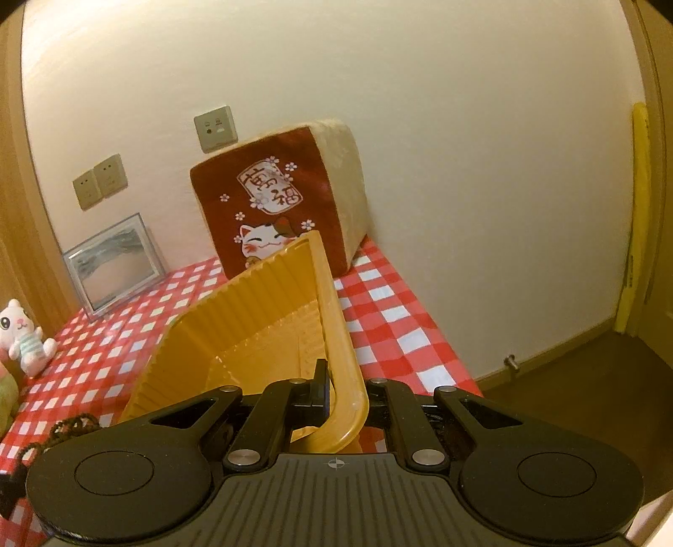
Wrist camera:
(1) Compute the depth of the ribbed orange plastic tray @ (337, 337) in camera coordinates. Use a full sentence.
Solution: The distance between the lens and the ribbed orange plastic tray @ (337, 337) is 13.2 cm.
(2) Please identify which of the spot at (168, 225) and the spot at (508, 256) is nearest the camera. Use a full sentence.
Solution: Measured from the camera, the closer of the spot at (168, 225) and the spot at (508, 256) is the spot at (168, 225).
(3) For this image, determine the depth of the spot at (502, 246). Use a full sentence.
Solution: From where the picture was taken, the spot at (502, 246) is about 79.4 cm away.
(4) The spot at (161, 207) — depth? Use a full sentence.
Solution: Measured from the camera, the spot at (161, 207) is 63.4 cm away.
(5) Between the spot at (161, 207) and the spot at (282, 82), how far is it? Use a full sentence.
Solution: A string stretched from the spot at (282, 82) to the spot at (161, 207) would measure 39.1 cm.
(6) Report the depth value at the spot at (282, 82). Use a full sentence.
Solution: The spot at (282, 82) is at a depth of 55.3 cm.
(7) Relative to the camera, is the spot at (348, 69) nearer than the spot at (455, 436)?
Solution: nope
